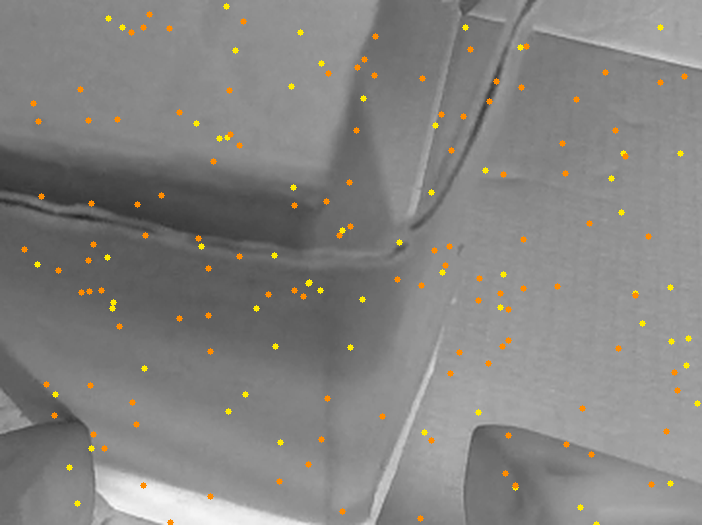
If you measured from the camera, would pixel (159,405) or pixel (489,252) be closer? Pixel (159,405), I think.
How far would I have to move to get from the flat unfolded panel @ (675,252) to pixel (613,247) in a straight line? About 1.4 cm, straight-line.
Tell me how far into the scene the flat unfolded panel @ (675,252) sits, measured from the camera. The flat unfolded panel @ (675,252) sits about 17.3 cm away.
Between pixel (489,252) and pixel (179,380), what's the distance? The distance is about 10.9 cm.
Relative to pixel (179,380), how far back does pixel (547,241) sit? Estimated 10.2 cm.
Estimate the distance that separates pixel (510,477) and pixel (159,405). Roughly 3.7 cm in a straight line.
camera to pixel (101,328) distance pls 6.2 cm, roughly.
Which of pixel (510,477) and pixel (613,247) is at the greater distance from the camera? Pixel (613,247) is farther.
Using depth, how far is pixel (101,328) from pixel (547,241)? approx 12.6 cm
